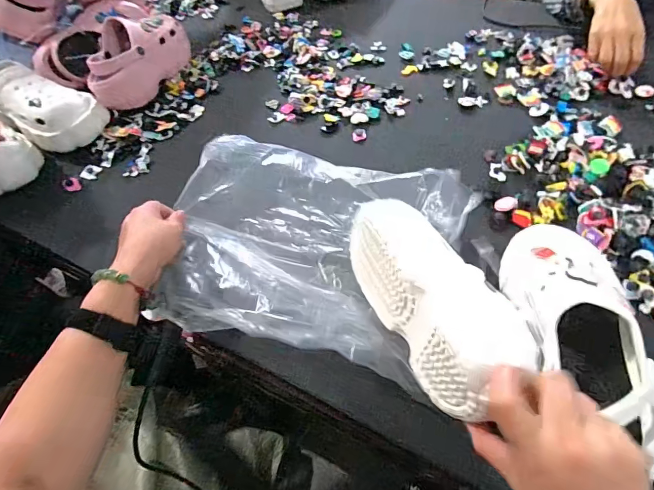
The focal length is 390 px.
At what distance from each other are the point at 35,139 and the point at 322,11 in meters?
0.674

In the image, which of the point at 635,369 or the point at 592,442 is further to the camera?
the point at 635,369

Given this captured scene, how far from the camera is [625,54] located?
616 mm

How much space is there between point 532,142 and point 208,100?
0.563 meters

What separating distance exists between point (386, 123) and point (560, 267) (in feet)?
1.269

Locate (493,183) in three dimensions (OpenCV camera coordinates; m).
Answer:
(0.233, -0.086, 0.540)

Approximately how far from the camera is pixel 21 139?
62.6 cm

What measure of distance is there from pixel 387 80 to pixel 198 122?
35.4cm

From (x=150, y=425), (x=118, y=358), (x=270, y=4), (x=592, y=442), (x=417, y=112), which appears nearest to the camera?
(x=592, y=442)

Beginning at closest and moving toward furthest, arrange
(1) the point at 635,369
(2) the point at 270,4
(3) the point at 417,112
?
1. (1) the point at 635,369
2. (3) the point at 417,112
3. (2) the point at 270,4

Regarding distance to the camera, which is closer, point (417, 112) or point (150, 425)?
point (150, 425)

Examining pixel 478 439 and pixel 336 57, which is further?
pixel 336 57

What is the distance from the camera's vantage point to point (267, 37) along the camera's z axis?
835 mm

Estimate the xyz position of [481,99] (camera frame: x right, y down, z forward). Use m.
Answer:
(0.262, -0.248, 0.658)

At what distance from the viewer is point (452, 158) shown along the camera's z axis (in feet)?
1.910

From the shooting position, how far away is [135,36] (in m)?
0.680

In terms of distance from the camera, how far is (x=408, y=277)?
0.344m

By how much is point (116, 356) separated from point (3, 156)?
1.514ft

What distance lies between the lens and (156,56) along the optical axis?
714mm

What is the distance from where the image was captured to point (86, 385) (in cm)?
34.8

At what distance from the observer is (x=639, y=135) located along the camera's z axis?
568 millimetres

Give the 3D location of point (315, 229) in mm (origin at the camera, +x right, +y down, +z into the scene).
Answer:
(-15, -22, 523)

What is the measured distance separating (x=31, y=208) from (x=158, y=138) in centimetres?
23.7
